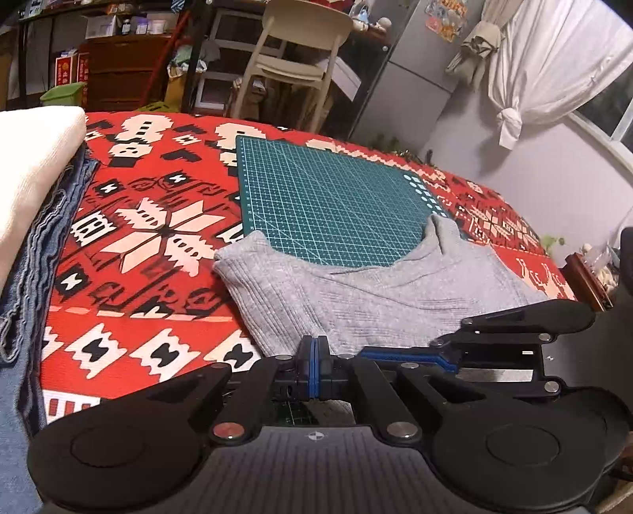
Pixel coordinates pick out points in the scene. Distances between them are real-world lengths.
The estimated distance from the point at [213, 250] to the point at [346, 272] is 101 millimetres.
In camera coordinates, the point at [213, 250] has a depth of 210 millimetres.
In camera coordinates, the point at [377, 200] has a depth of 343 millimetres.
The point at [126, 134] lies at roughly 269 millimetres from the camera.
The depth of the point at [96, 241] is 173 millimetres.
